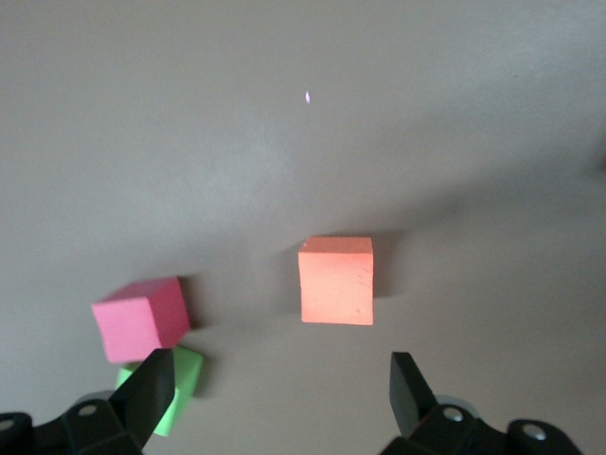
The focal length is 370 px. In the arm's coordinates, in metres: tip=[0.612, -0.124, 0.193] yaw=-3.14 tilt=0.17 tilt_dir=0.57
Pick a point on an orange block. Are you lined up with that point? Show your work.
Orange block: at (335, 264)
Going straight down, the gripper lands at: (317, 277)
Error right in the picture ≈ 0.015 m
Error up in the picture ≈ 0.011 m
Picture right, in the arm's axes = (cos(yaw), sin(yaw)) = (cos(-3.14), sin(-3.14)) = (-1.000, -0.002)
Picture up, in the arm's axes = (-sin(yaw), cos(yaw)) = (0.002, -1.000)
Move = error right * picture right + error up * picture up = 0.015 * (-1.000, -0.002) + 0.011 * (0.002, -1.000) = (-0.015, -0.011) m
Target = tip + move = (0.612, -0.124) + (-0.015, -0.011) = (0.597, -0.135) m
Distance to move = sqrt((-0.015)^2 + (-0.011)^2) = 0.019 m
Lined up (within 0.02 m)? 0.019 < 0.02, so yes
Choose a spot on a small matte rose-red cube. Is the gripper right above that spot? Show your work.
Small matte rose-red cube: at (142, 318)
Going straight down, the gripper lands at: (317, 277)
Error right in the picture ≈ -0.162 m
Error up in the picture ≈ -0.044 m
Picture right, in the arm's axes = (cos(yaw), sin(yaw)) = (cos(-3.14), sin(-3.14)) = (-1.000, -0.002)
Picture up, in the arm's axes = (-sin(yaw), cos(yaw)) = (0.002, -1.000)
Move = error right * picture right + error up * picture up = -0.162 * (-1.000, -0.002) + (-0.044) * (0.002, -1.000) = (0.162, 0.044) m
Target = tip + move = (0.612, -0.124) + (0.162, 0.044) = (0.774, -0.080) m
Distance to move = sqrt(0.162^2 + 0.044^2) = 0.168 m
Lined up (within 0.02 m)? 0.168 >= 0.02, so no
